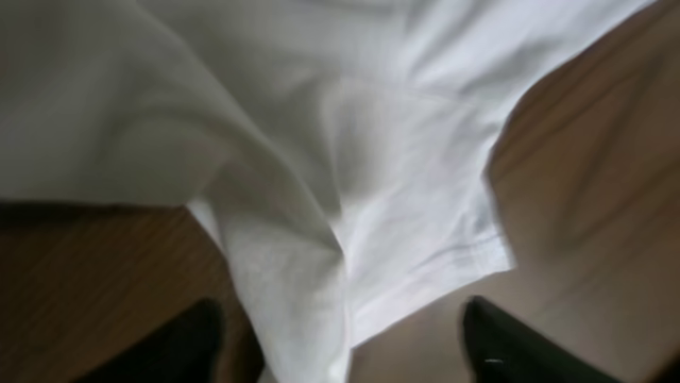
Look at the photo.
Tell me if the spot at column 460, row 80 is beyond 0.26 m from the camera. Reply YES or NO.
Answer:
NO
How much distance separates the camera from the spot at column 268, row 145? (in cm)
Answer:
12.6 cm
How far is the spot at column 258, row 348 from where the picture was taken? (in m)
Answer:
0.157 m
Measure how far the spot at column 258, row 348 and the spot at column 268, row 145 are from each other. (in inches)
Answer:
3.7 in
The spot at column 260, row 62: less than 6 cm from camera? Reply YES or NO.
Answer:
NO
